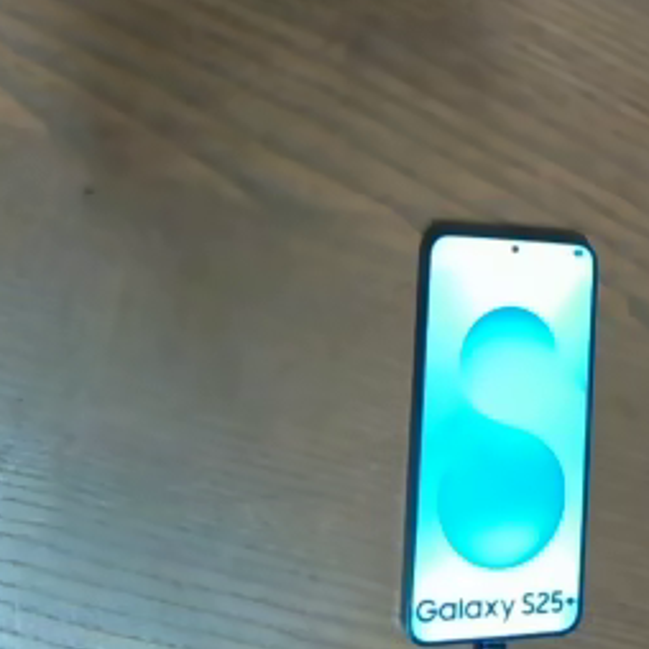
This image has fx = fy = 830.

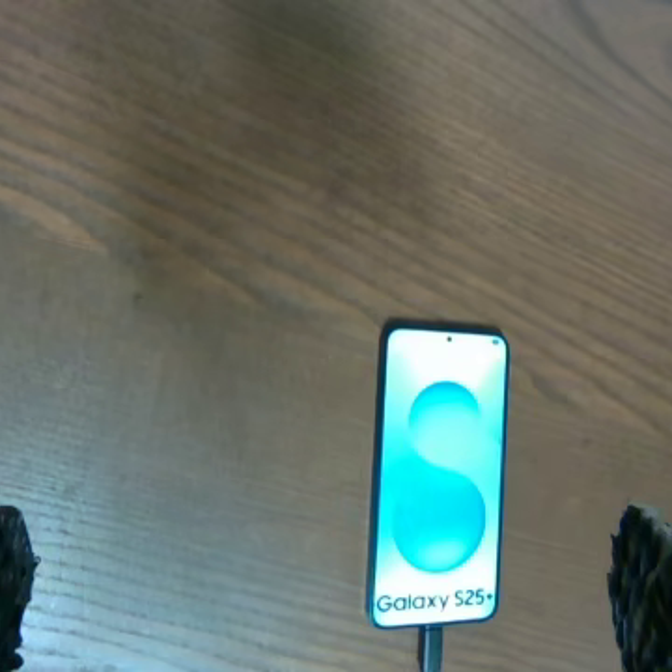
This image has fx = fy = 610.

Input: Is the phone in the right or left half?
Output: right
